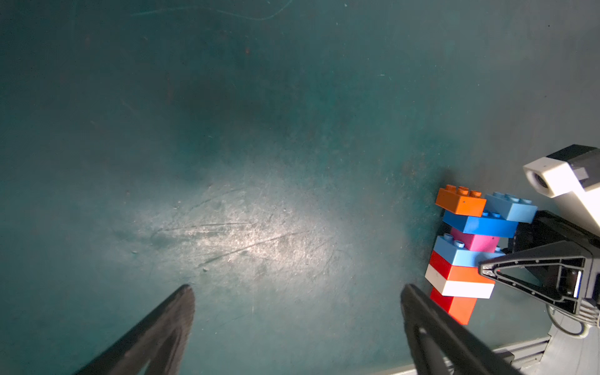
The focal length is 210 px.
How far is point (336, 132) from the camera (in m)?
0.181
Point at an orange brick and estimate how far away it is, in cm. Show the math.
Location: (463, 202)
Edge pixels: (456, 214), (465, 187)
Apparent span = √((465 − 456)² + (214 − 187)²) = 28 px
Actual span ≈ 2.9 cm
Depth = focal length × actual span / apparent span = 210 × 2.9 / 28 = 21.8 cm
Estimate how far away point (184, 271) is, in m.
0.158
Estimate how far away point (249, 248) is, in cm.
17.3
